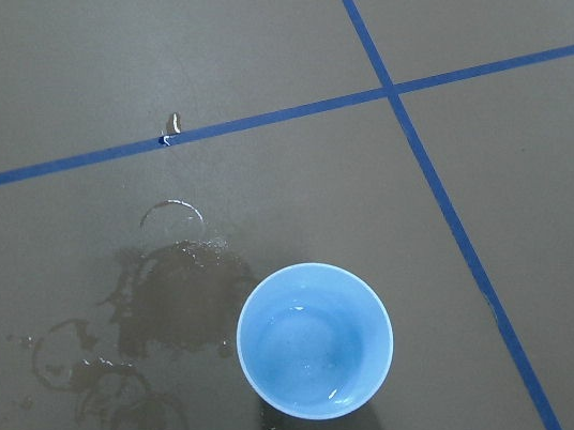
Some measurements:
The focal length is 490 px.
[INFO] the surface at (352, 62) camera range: 0.423 m.
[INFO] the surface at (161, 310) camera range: 0.326 m.
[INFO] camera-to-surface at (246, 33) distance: 0.427 m.
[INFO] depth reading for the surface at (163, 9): 0.431 m.
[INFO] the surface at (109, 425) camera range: 0.295 m.
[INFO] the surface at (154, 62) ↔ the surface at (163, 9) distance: 0.059 m.
